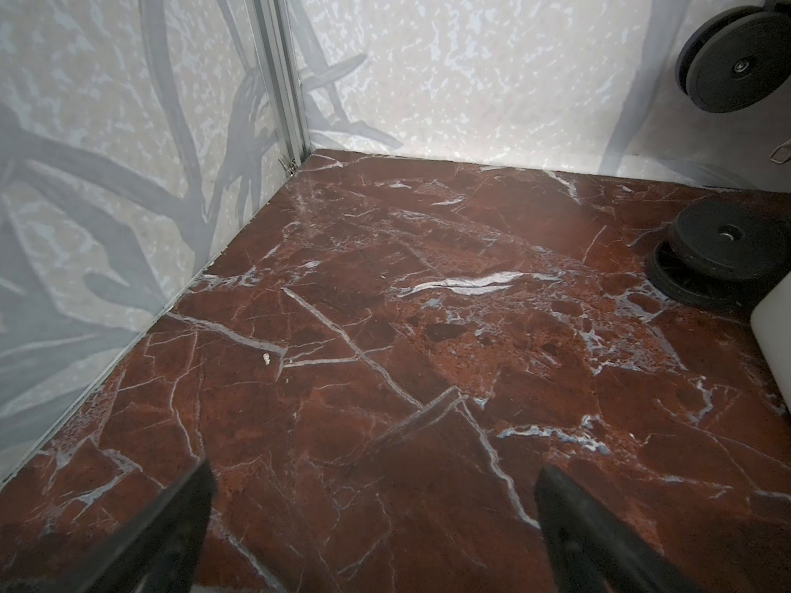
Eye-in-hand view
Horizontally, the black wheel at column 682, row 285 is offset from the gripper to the right.
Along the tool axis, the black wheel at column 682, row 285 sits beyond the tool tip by 14.5 centimetres.
